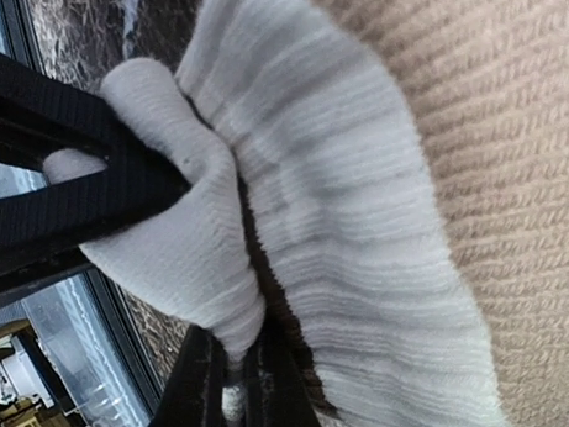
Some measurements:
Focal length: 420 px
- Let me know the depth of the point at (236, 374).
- about 72 millimeters
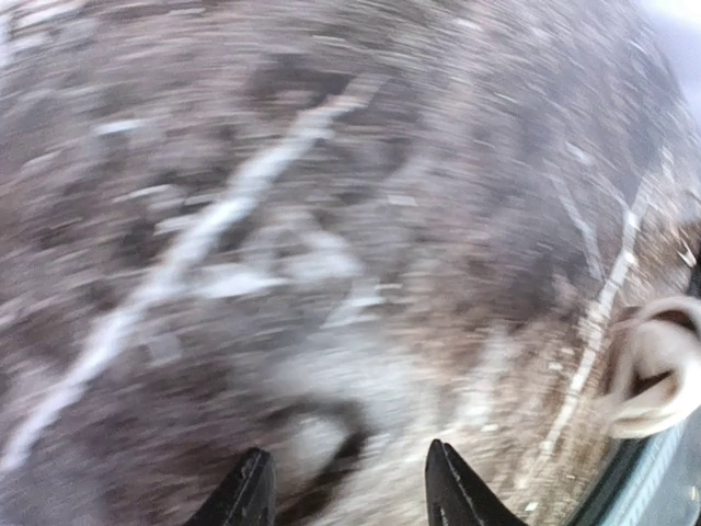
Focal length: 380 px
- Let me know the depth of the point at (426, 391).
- about 119 millimeters
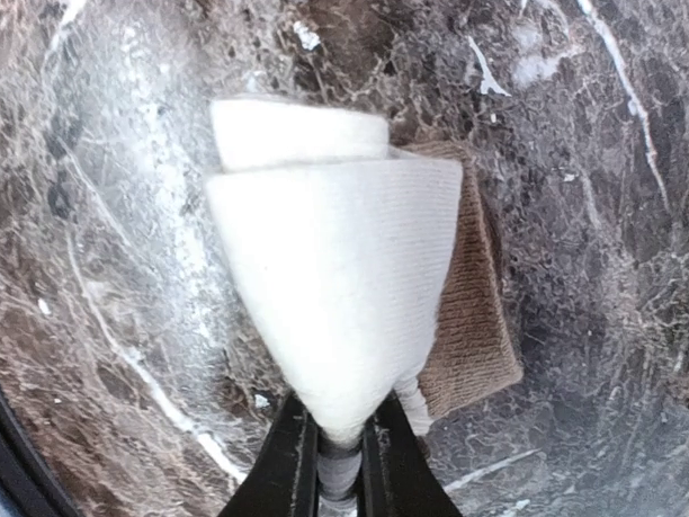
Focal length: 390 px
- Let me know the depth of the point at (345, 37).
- about 82 millimeters
